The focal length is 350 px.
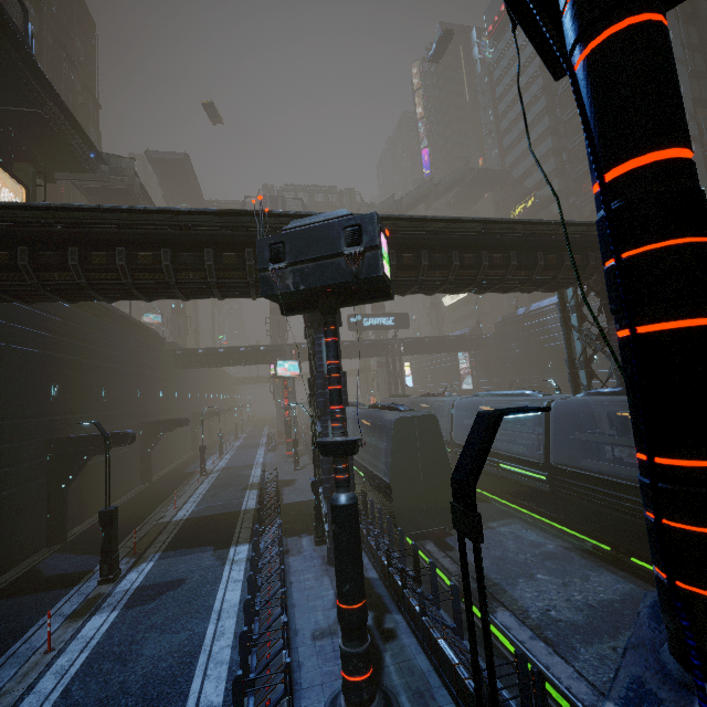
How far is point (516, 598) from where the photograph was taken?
11383 millimetres

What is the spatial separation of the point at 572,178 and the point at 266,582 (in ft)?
182

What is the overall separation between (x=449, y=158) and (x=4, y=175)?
78050mm

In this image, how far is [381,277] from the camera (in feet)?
22.2

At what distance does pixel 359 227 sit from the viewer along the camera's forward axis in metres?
6.76

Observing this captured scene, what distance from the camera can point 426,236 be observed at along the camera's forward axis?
545 inches

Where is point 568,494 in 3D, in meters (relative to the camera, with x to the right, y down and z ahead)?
(8.54, 5.60, 14.05)

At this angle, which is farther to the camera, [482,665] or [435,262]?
[435,262]

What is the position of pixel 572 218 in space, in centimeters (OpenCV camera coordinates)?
(2842, -1754, 4581)

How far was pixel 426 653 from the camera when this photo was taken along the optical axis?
779 cm

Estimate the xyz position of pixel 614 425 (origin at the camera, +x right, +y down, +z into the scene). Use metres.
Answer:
(10.32, 2.86, 13.97)

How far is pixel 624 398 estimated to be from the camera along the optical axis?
15812mm

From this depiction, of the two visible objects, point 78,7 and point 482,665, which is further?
point 78,7

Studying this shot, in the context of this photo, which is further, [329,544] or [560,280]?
[560,280]

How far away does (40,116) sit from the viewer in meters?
20.4

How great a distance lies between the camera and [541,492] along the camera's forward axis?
15.5m

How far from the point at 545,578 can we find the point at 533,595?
51.2 inches

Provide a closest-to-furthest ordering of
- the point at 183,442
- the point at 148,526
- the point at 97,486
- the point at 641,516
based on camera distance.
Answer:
the point at 641,516 < the point at 148,526 < the point at 97,486 < the point at 183,442

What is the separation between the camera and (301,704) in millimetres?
6883

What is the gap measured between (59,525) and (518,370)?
42.9m

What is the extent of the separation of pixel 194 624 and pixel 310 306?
30.4 ft

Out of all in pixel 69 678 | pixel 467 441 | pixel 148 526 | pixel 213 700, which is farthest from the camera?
pixel 148 526

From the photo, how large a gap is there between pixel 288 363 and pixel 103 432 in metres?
20.6
